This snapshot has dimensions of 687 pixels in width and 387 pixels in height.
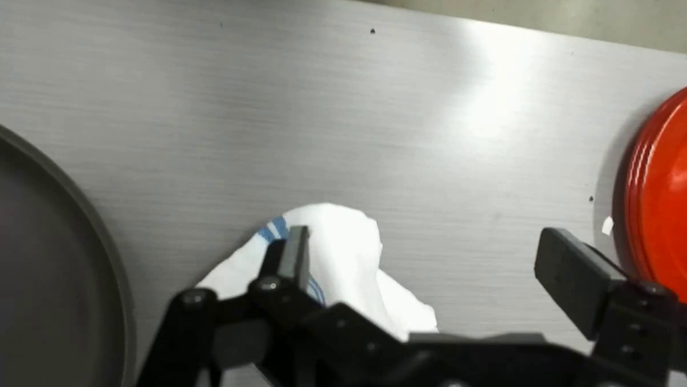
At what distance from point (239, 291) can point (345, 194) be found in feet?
0.37

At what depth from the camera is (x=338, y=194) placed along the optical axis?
1.130 ft

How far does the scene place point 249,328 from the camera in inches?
4.33

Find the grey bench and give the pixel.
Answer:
[405,131]

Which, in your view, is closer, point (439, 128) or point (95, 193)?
point (95, 193)

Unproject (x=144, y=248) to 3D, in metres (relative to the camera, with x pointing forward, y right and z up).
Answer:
(0.313, -0.149, -0.041)

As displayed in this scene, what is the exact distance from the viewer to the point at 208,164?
0.33 meters

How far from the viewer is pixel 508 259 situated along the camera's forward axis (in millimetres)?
372

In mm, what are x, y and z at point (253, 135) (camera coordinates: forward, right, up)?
(334, -72, 46)

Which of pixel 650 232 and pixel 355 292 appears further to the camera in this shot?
pixel 650 232

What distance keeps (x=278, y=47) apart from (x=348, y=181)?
0.405ft

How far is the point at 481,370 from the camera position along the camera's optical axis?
8.7cm

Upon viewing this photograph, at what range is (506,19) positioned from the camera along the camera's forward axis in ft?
4.50

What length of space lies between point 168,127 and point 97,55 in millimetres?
75

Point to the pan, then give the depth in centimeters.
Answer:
(35, 262), 29.3 centimeters

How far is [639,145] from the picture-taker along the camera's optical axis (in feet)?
1.25

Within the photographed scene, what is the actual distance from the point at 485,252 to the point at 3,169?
1.212 feet

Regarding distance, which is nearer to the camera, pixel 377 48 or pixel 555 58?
pixel 377 48

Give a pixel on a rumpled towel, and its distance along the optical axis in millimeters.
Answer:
(347,245), 304 millimeters

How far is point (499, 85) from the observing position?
378 mm
